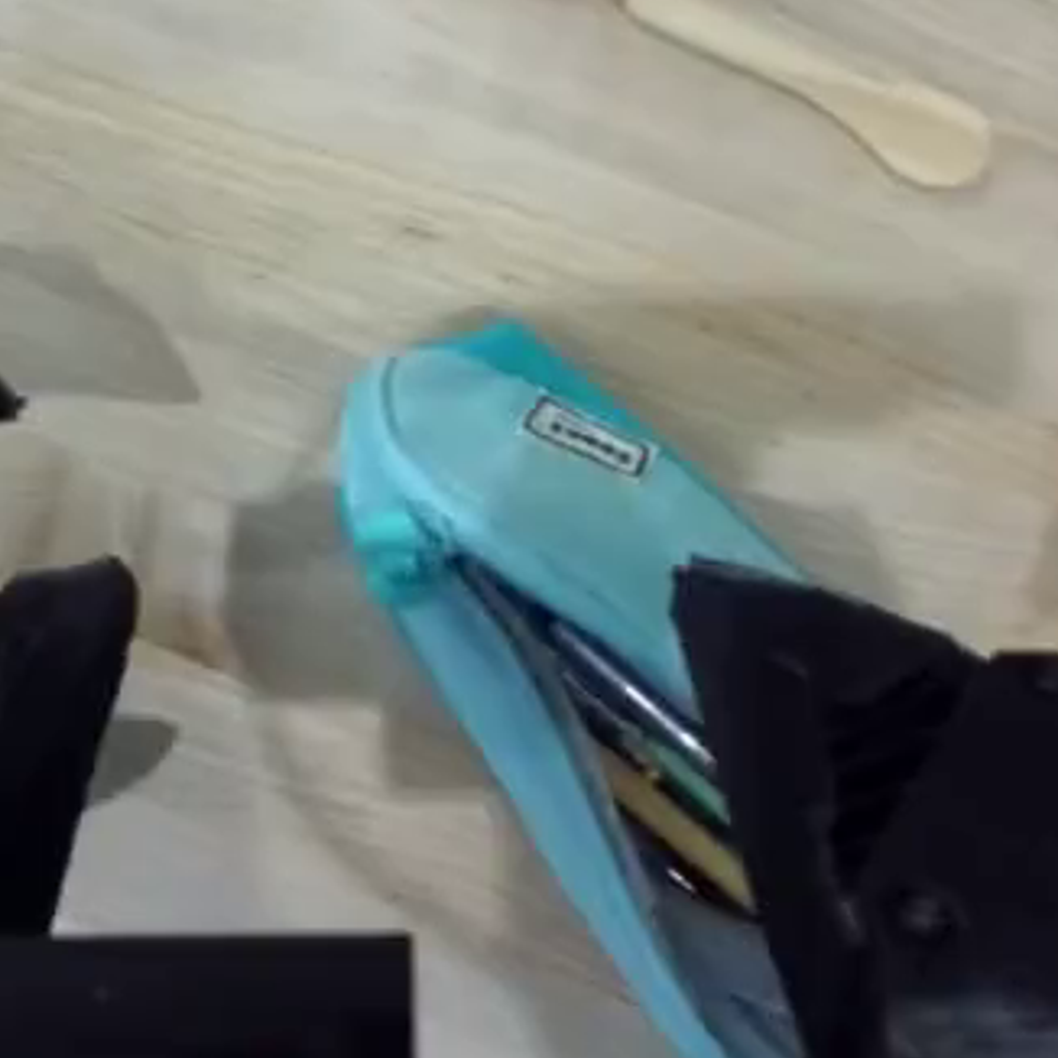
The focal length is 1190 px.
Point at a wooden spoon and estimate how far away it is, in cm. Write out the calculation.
Position in the image: (803, 89)
Edge pixels: (624, 11), (987, 162)
Size in the image = sqrt((987 - 624)^2 + (162 - 11)^2) = 393 px
Physical size: about 10.9 cm
Distance from the camera = focal length * physical size / size in the image = 1190 * 10.9 / 393 = 33.0 cm
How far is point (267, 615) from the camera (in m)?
0.363
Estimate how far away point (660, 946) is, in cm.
28.0
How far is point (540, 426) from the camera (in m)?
0.292
